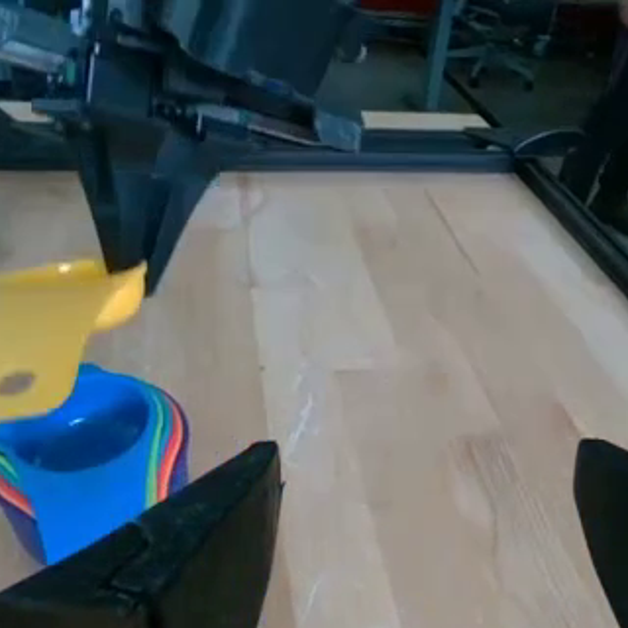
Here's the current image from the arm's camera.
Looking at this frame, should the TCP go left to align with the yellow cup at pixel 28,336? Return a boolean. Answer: True
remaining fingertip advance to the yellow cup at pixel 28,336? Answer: 115mm
